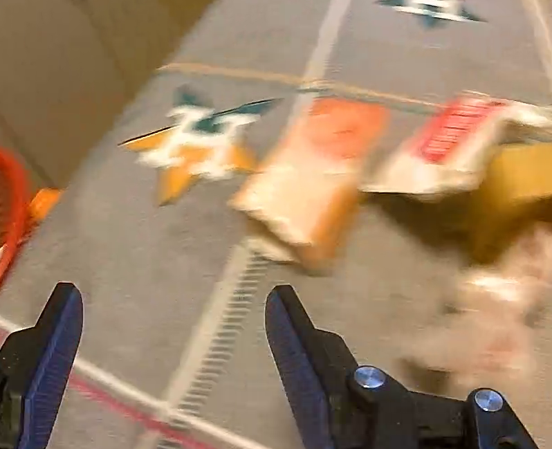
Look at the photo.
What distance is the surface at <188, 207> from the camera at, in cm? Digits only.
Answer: 25.0
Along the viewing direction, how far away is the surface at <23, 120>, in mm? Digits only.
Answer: 823
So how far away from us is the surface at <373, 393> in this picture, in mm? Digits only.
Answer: 77
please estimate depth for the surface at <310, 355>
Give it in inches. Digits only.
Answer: 3.5
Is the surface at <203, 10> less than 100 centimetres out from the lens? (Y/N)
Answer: N.
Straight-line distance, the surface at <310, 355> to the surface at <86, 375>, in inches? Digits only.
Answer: 6.1
